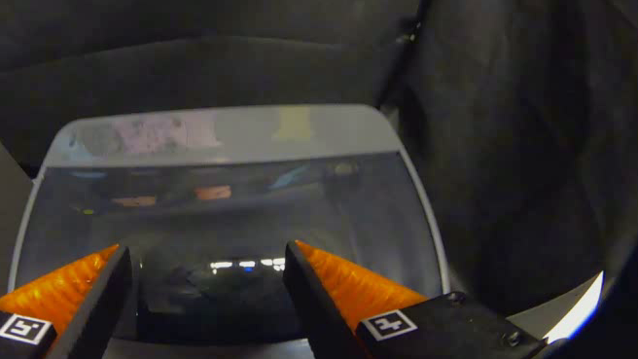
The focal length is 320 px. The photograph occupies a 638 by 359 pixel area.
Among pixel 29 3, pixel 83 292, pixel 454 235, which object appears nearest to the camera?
pixel 83 292

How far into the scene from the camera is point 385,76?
859mm

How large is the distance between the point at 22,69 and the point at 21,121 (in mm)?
202

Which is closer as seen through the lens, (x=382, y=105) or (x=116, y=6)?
(x=116, y=6)

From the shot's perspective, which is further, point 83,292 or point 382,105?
point 382,105

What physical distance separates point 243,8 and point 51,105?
1.816 ft

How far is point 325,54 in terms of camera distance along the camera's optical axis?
2.383ft

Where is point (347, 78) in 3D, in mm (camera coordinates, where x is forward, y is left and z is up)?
(818, -89, 300)

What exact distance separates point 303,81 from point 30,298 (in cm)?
78.4

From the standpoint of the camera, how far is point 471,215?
2.714ft

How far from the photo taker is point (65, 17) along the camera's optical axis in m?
0.399

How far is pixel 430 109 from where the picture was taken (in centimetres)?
81.1

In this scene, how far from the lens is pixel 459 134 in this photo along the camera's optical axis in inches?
30.09

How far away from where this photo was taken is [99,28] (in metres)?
0.458

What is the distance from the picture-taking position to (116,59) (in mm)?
536

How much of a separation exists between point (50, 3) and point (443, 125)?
0.974m

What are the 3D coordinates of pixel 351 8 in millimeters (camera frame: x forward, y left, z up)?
(633, -105, 430)
